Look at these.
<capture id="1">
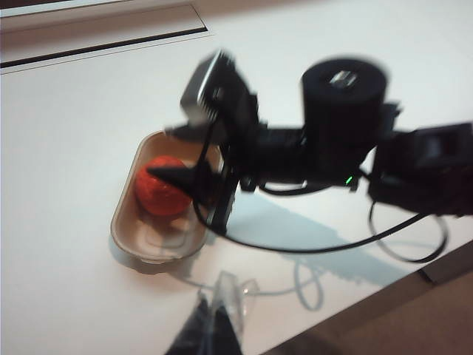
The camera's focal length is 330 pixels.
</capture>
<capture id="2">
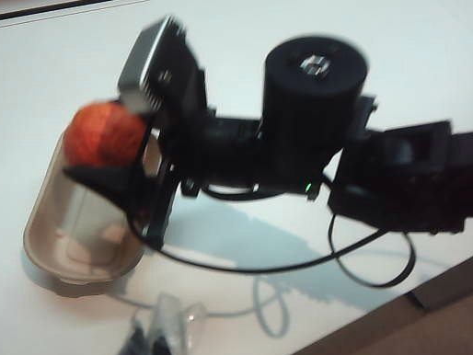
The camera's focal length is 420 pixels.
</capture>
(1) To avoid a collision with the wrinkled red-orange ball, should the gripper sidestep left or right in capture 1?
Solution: right
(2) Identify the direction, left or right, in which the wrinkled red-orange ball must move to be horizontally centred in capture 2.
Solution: right
